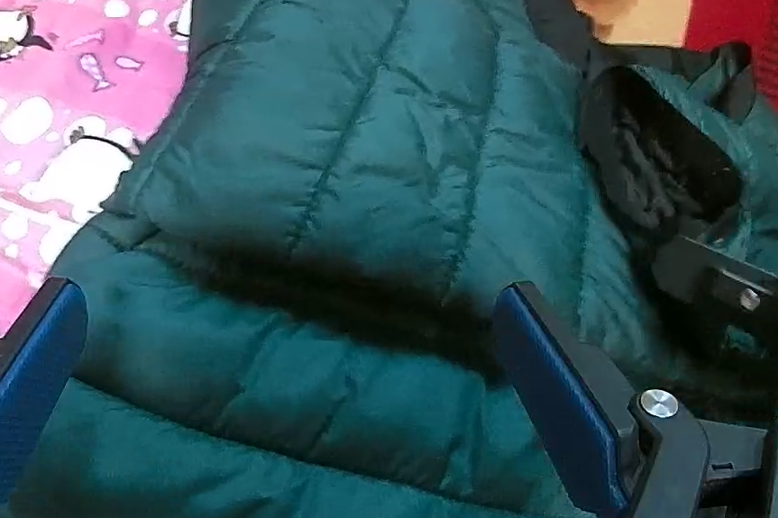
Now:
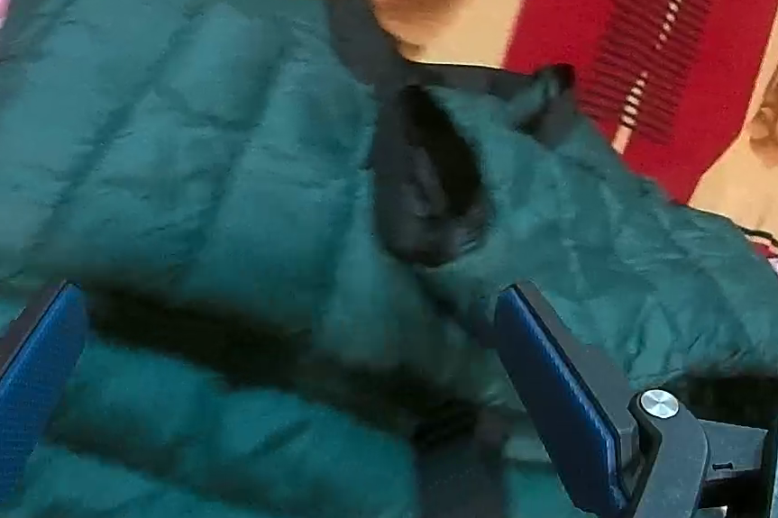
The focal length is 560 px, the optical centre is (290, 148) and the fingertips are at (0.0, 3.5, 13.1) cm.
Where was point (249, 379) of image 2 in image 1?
[499, 377]
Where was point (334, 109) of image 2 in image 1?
[556, 91]
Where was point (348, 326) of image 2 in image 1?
[603, 316]
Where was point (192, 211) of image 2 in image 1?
[454, 198]
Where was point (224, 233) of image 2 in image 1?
[484, 222]
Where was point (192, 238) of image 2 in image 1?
[458, 228]
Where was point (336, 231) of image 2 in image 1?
[580, 218]
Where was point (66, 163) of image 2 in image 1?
[310, 151]
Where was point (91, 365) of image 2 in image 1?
[351, 369]
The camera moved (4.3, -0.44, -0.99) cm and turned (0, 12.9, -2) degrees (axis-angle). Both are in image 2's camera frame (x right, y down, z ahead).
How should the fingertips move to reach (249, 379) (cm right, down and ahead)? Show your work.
In image 1: (499, 377)
Lens distortion: too large to triangulate
Depth ≈ 17.3 cm
Right of the camera ≈ -1.4 cm
Down from the camera ≈ 7.6 cm
From the fingertips = (right, down, depth) − fingertips = (-1.4, 7.6, 17.3) − (0.0, 3.5, 13.1) = (-1.4, 4.1, 4.2) cm
Would closing now pinch that exact spot? no
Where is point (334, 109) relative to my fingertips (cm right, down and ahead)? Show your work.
In image 1: (556, 91)
Lens distortion: too large to triangulate
Depth ≈ 24.7 cm
Right of the camera = (x − centre x) × depth ÷ focal length = (334 − 290) × 24.7 ÷ 560 = 1.9 cm
Down from the camera = (y − centre y) × depth ÷ focal length = (109 − 148) × 24.7 ÷ 560 = -1.7 cm
From the fingertips = (right, down, depth) − fingertips = (1.9, -1.7, 24.7) − (0.0, 3.5, 13.1) = (1.9, -5.2, 11.6) cm
Would closing now pinch that exact spot? no
